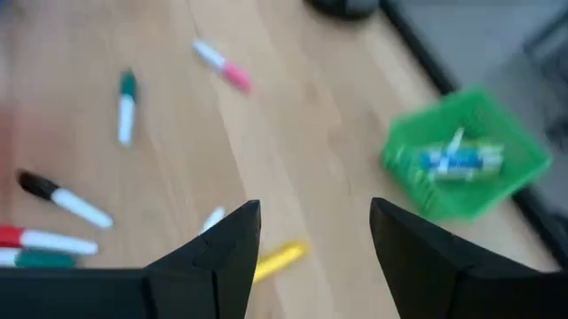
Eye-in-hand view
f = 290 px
Question: Which way would you flick the white marker at (36, 185), left or right from the camera's view, to widen its gap to the yellow marker at (275, 261)?
Answer: left

Question: Which side edge, left or right, could the red cap at (11, 233) reach only after the longer sideways trip?
Answer: right

Question: If the image were spun half a turn in its own plane, would the red cap at (11, 233) lie to the right or left of the yellow marker at (275, 261)?
Answer: right

Question: Relative to the gripper in the camera image, which side does the white marker at (36, 185) occupy, left or right?
Answer: left

Question: Compared with the red cap at (11, 233), does the white marker at (36, 185) have more room between it and the photo's top edge?
Answer: no

Question: Looking from the bottom of the picture upward, is the red cap at (11, 233) seen later than the white marker at (36, 185)?
Answer: no

